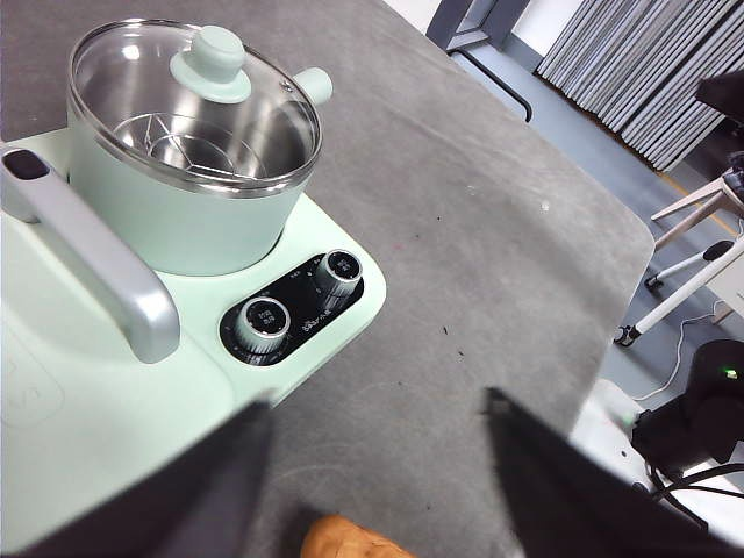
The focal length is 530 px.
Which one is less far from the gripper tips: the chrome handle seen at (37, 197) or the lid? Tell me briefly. The chrome handle is nearest.
